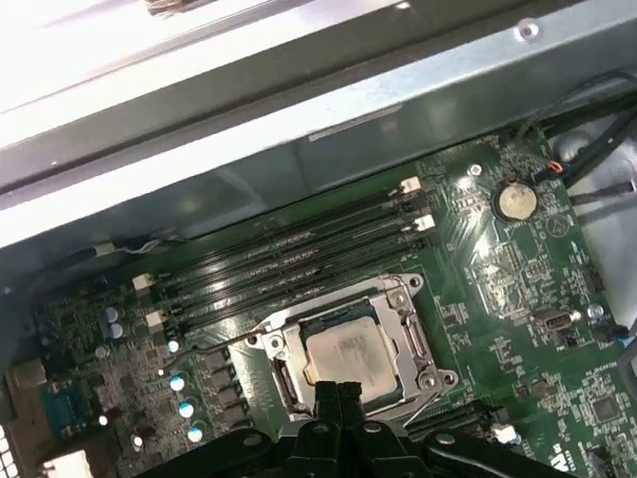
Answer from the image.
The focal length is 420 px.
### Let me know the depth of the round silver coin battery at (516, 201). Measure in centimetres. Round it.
Approximately 22cm.

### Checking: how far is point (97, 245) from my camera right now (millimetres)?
Around 183mm.

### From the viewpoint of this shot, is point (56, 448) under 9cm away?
no

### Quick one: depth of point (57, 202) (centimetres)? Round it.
8cm from the camera.

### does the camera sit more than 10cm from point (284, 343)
yes

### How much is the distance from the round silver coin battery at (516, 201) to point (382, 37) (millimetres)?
Straight line: 173mm.

